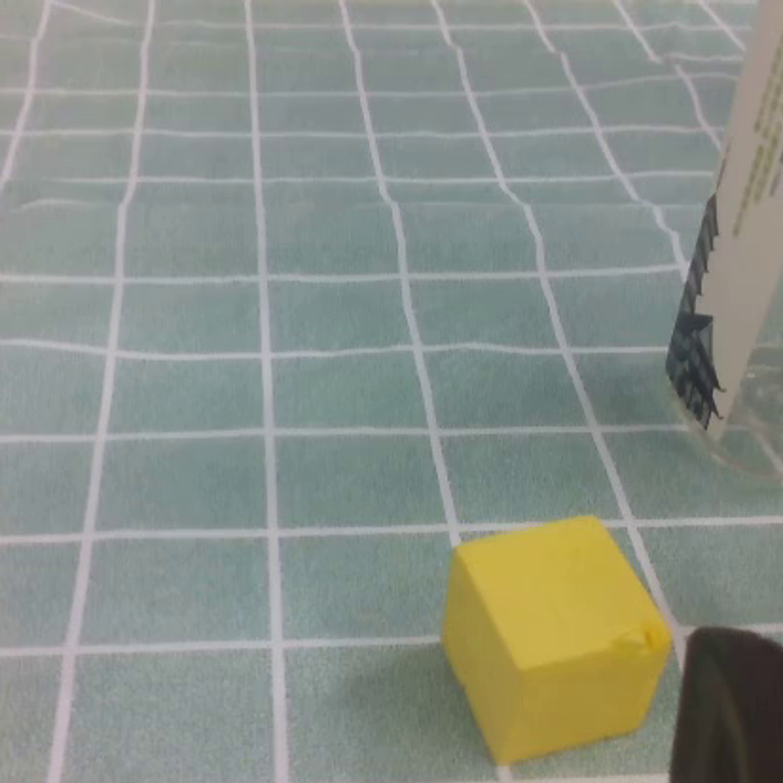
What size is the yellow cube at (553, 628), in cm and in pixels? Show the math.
Physical size ≈ 4.8 cm
Edges: (529, 528), (583, 745)
Apparent size = √((583 − 529)² + (745 − 528)²) = 224 px
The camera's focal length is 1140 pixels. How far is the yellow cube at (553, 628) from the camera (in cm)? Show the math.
Depth = focal length × physical size / apparent size = 1140 × 4.8 / 224 = 24.4 cm
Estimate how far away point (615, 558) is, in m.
0.242
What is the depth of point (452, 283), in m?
0.388
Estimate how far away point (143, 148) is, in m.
0.457
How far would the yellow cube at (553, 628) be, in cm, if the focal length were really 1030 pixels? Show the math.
Depth = focal length × physical size / apparent size = 1030 × 4.8 / 224 = 22.1 cm
